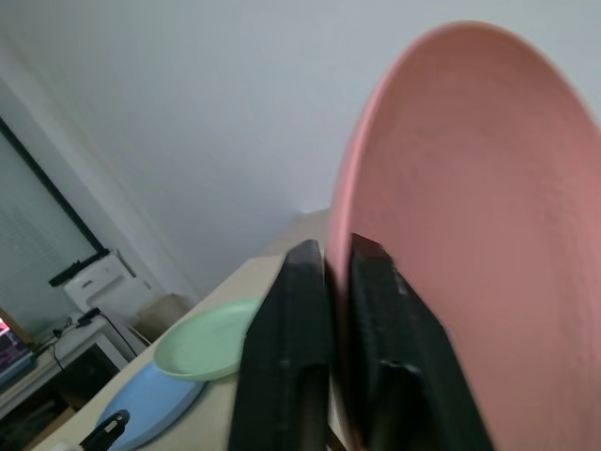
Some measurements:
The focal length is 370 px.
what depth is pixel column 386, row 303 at 0.067 m
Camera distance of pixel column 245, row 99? 0.846 m
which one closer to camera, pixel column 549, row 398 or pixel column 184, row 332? pixel column 549, row 398
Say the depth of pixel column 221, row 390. 0.471 m
